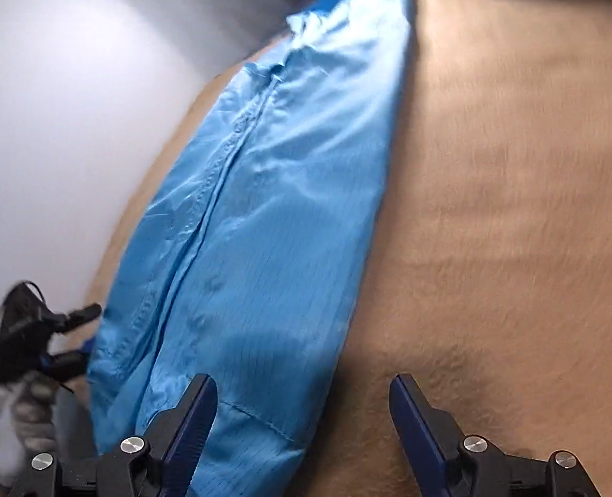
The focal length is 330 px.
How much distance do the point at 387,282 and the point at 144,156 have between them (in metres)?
0.656

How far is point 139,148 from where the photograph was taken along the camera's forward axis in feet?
2.065

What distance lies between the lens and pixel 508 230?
5.27 inches

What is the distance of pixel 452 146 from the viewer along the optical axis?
18.0cm

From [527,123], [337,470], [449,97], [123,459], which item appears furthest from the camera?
[449,97]

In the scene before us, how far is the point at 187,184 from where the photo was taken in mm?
325

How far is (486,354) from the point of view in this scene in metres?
0.113

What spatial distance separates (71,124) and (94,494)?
2.267ft

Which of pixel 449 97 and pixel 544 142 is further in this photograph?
pixel 449 97

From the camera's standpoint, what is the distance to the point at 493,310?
0.120 m

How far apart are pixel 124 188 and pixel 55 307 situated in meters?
0.275

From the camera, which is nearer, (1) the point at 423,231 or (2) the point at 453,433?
(2) the point at 453,433

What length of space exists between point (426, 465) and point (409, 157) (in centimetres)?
17.3

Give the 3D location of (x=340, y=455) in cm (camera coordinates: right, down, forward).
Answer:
(1.6, 9.0, 12.4)

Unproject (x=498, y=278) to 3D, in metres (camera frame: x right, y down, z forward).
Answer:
(0.083, 0.010, 0.126)

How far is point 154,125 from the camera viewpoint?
65.7cm

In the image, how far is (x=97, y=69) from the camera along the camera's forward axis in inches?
21.17

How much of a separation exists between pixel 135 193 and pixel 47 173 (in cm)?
19.9

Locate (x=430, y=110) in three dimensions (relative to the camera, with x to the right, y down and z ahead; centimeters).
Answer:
(8.6, -9.9, 20.7)

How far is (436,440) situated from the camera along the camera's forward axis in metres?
0.071

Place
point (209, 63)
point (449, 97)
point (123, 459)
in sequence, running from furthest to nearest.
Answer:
point (209, 63)
point (449, 97)
point (123, 459)

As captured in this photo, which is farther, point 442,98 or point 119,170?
point 119,170
